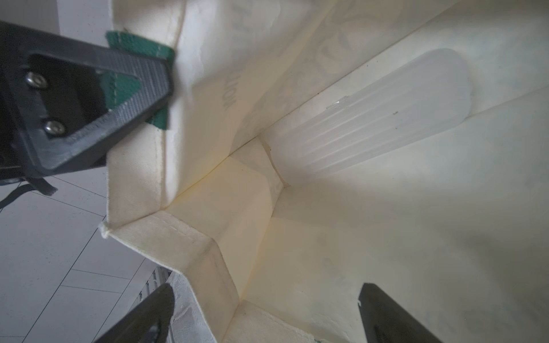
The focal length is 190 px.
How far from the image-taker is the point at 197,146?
0.475 feet

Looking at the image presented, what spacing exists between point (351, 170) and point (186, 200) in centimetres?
21.8

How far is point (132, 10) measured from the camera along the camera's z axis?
0.089 metres

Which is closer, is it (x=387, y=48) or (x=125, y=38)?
(x=125, y=38)

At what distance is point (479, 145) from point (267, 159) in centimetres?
24.0

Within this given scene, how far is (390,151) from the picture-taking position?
0.247 m

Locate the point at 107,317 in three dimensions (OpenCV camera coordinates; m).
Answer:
(-0.415, 0.334, 0.496)

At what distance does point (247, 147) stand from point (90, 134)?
0.189m

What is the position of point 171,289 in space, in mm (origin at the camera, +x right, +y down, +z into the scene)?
(-45, 49, 91)

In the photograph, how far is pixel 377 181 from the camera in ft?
0.791

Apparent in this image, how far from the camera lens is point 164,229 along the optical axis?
0.138m

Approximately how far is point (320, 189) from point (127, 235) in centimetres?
23.7

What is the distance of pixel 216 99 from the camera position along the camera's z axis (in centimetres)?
12.5

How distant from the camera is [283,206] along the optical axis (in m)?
0.288

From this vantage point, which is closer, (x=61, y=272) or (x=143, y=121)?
(x=143, y=121)

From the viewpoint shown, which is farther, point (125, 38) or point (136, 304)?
point (136, 304)

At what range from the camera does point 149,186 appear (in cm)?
13.1

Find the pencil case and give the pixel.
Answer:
(371, 118)
